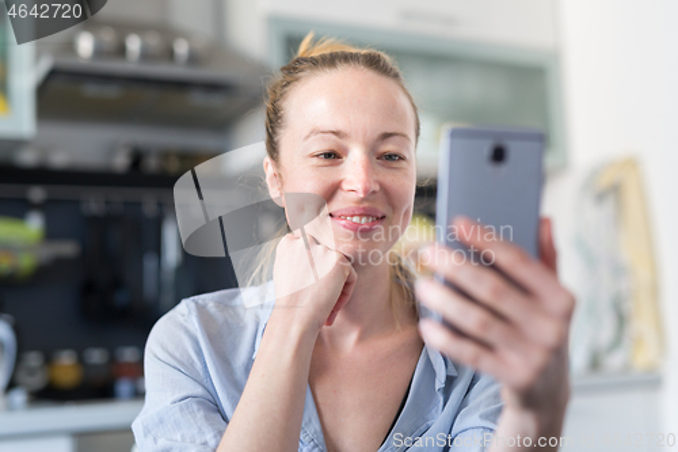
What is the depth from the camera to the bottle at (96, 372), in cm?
147.6
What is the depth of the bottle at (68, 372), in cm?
142.9
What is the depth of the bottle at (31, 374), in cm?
138.3
